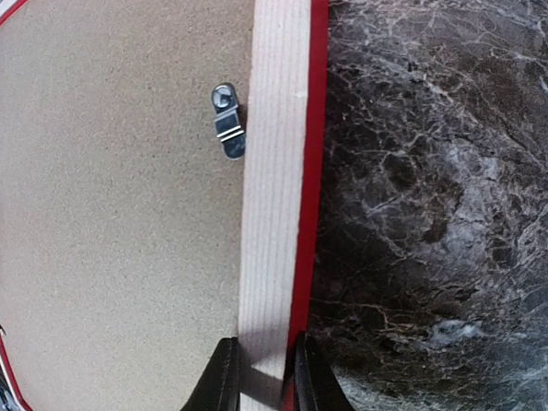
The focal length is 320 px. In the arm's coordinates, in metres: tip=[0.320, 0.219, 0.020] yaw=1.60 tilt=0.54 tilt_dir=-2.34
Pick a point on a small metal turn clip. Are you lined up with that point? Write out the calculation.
Small metal turn clip: at (230, 132)
Spot straight below the gripper: (267, 350)
Offset right in the picture ≈ -0.011 m
Offset up in the picture ≈ 0.069 m
Picture right, in the arm's axes = (cos(yaw), sin(yaw)) = (cos(1.60), sin(1.60)) = (-0.029, 1.000)
Picture up, in the arm's axes = (-sin(yaw), cos(yaw)) = (-1.000, -0.029)
Move = offset right × picture right + offset up × picture up = -0.011 × (-0.029, 1.000) + 0.069 × (-1.000, -0.029) = (-0.069, -0.013) m
Goal = tip + move = (0.320, 0.219) + (-0.069, -0.013) = (0.251, 0.206) m
Length of the move = √((-0.069)² + (-0.013)²) = 0.070 m
Lined up (within 0.02 m)? 0.070 ≥ 0.02, so no
